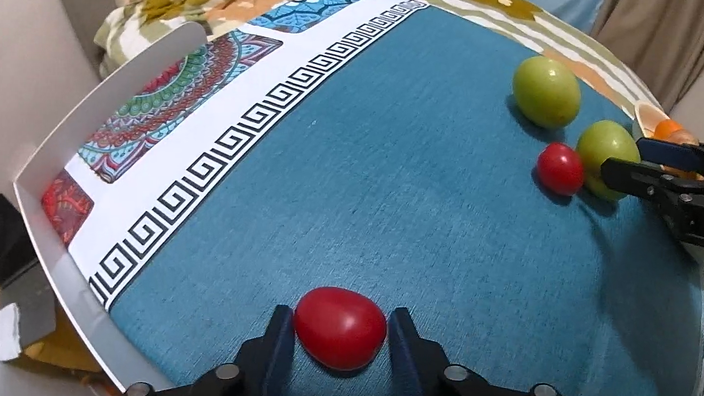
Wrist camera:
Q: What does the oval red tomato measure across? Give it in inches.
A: 1.4 inches
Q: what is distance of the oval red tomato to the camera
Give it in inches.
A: 4.1 inches
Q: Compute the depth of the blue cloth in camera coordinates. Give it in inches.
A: 6.3 inches
